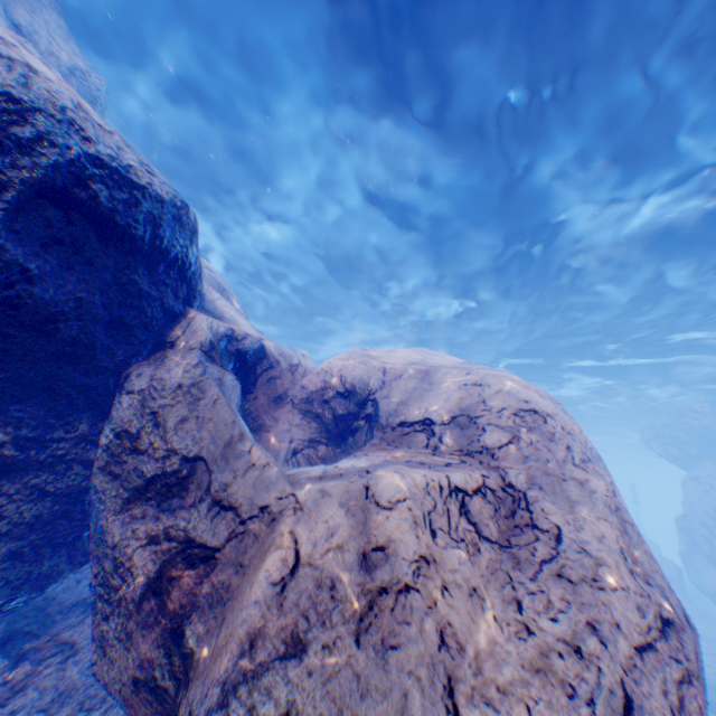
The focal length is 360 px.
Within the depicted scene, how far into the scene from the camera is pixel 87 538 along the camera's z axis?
14.8ft

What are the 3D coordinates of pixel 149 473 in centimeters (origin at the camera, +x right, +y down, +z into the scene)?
(-214, 119, 368)

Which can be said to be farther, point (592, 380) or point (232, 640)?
point (592, 380)

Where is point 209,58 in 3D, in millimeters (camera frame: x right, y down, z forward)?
(-3503, -7073, 8461)

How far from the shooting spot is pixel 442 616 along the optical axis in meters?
2.69

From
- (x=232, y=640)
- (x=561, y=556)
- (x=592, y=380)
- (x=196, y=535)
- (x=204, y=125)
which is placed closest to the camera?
(x=232, y=640)

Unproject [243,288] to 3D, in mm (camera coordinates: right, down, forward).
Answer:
(-6126, -3735, 19125)

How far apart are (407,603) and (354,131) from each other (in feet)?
34.6

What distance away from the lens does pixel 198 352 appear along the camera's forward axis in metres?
4.11

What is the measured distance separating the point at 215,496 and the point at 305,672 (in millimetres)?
1769

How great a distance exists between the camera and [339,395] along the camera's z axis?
19.7ft

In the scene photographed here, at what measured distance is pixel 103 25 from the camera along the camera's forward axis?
8133 millimetres

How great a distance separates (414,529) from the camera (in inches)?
119

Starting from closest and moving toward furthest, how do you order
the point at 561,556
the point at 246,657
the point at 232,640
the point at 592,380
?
the point at 246,657, the point at 232,640, the point at 561,556, the point at 592,380

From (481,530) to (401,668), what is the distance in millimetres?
1410

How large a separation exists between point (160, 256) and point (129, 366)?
4.48 feet

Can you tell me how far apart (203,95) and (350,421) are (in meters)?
9.43

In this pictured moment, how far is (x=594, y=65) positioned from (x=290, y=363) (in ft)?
28.6

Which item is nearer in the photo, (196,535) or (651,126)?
(196,535)

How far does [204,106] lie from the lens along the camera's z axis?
963 centimetres

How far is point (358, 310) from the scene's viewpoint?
766 inches

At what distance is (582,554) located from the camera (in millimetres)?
3164
